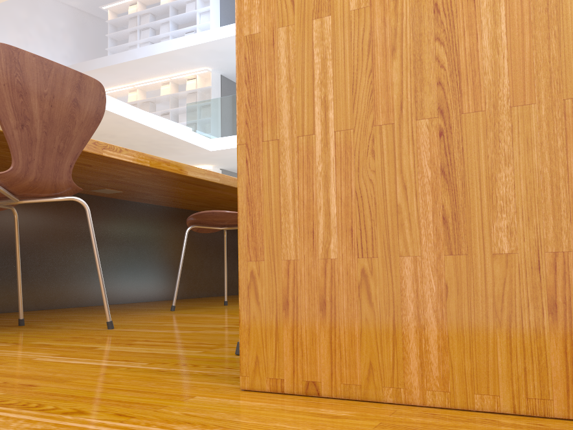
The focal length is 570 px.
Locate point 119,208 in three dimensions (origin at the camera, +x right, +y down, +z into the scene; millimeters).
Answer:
(-892, -36, 3044)

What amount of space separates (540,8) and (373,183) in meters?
0.24

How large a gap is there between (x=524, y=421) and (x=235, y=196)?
2558mm

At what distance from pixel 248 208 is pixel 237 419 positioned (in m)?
0.26

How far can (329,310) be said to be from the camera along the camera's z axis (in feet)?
2.19

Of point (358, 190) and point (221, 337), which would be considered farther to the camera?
point (221, 337)

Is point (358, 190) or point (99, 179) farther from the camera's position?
point (99, 179)

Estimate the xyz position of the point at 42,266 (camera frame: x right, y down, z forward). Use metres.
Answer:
(-1.11, 0.23, 2.57)

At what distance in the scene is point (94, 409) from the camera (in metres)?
0.62

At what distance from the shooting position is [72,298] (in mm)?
2715

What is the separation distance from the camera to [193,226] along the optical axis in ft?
7.93

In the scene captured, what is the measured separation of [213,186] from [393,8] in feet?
6.84

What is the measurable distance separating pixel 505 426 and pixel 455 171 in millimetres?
257

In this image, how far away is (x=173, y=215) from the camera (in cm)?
346

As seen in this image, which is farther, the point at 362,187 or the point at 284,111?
the point at 284,111

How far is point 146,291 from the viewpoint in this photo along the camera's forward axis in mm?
3195

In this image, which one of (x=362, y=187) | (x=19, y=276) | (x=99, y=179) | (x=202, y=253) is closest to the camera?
(x=362, y=187)

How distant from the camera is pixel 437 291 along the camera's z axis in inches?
24.3

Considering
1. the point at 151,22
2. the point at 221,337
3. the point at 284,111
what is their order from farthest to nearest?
the point at 151,22
the point at 221,337
the point at 284,111

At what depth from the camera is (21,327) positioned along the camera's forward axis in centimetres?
168

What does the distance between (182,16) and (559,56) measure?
12646 millimetres

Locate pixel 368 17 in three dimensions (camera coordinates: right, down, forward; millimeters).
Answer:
(96, -230, 676)

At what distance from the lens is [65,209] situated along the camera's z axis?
271 cm
